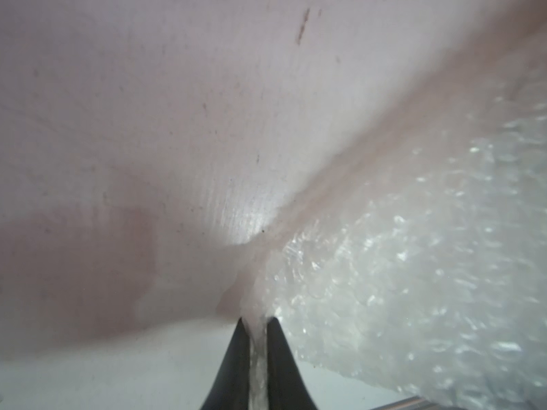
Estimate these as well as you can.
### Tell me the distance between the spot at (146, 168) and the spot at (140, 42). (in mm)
It's about 32 millimetres.

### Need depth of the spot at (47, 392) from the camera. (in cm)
8.2 centimetres.

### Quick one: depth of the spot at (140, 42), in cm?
I'd say 5.7 centimetres.

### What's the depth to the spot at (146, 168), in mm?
I'd estimate 68 millimetres.

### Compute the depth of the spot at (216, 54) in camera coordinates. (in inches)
About 2.5 inches from the camera.

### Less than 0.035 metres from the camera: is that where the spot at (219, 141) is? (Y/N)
N

